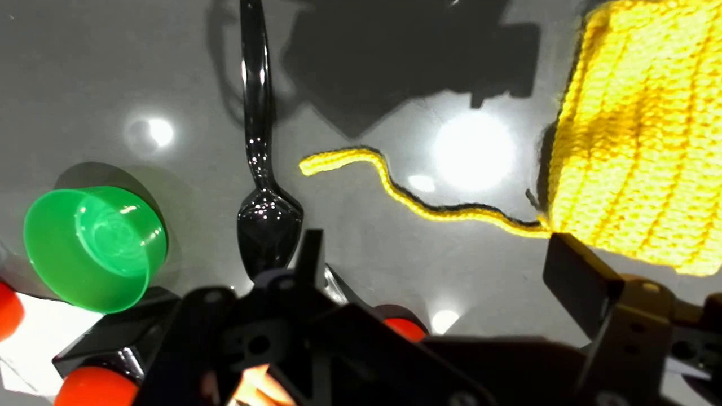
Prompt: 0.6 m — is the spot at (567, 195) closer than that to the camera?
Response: yes

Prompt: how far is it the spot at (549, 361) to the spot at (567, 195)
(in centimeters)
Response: around 22.3 cm

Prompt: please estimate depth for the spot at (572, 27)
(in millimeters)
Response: around 281 mm

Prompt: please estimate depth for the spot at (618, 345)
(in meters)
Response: around 0.087 m

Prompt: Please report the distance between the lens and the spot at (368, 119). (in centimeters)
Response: around 32.5 cm

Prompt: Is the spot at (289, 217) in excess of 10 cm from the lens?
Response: yes

